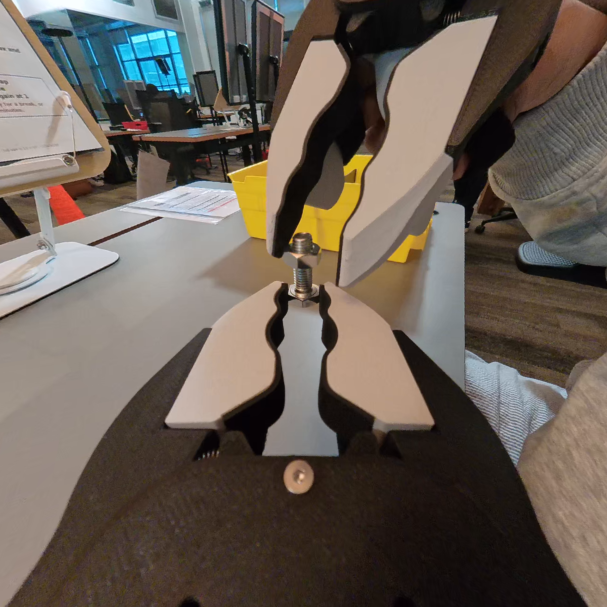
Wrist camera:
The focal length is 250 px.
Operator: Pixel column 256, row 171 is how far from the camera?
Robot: Roughly 43.7 centimetres.
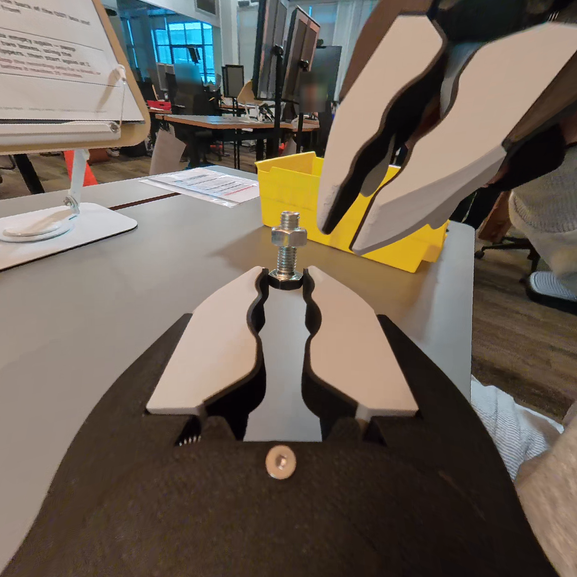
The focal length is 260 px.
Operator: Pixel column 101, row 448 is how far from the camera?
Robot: Roughly 5.5 centimetres.
